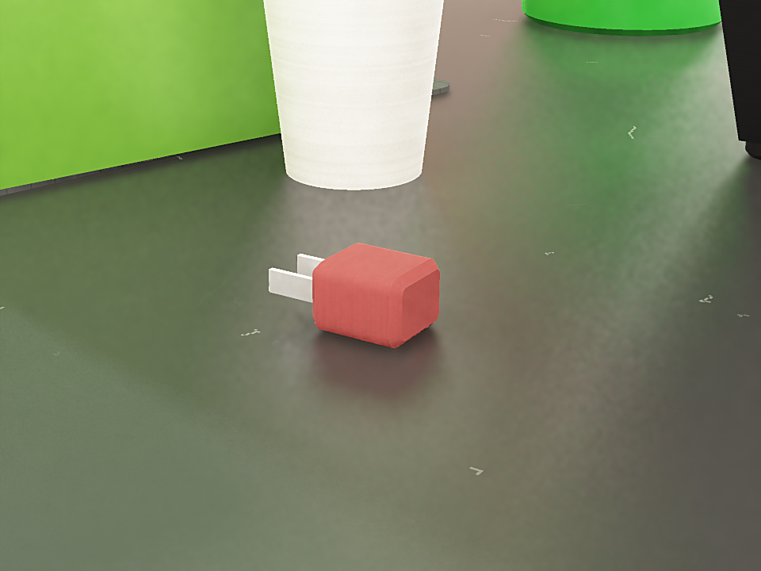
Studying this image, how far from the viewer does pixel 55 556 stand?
0.802 ft

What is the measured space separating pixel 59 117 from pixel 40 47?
2.5cm

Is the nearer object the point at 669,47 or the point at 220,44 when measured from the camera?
the point at 220,44

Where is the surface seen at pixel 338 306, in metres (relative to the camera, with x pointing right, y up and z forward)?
(-0.011, -0.005, 0.333)

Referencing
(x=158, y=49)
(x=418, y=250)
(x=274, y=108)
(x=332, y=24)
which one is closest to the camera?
(x=418, y=250)

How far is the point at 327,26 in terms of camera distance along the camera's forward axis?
42.9cm

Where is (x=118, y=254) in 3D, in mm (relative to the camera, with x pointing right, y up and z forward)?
(-77, 9, 393)

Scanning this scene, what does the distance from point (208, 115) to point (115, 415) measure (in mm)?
215

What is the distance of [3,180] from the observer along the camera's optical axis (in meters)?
0.445

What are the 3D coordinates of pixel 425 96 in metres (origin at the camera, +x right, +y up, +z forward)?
(0.015, 0.064, 0.455)

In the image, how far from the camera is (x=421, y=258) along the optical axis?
33.8cm

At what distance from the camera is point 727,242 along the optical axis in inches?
16.02

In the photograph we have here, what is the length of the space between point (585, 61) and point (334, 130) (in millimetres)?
244

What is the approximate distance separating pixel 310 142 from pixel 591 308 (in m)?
0.135

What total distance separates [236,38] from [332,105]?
0.068 m

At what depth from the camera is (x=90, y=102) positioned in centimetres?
45.8

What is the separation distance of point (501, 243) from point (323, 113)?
8.1 centimetres

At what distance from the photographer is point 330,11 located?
1.400ft

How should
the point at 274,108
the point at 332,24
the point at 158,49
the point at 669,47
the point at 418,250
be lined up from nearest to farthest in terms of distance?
the point at 418,250 < the point at 332,24 < the point at 158,49 < the point at 274,108 < the point at 669,47

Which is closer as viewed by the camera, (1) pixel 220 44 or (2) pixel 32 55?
(2) pixel 32 55

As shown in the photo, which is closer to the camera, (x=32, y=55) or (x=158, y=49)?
(x=32, y=55)

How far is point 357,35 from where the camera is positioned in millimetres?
430

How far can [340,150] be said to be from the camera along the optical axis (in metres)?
0.448
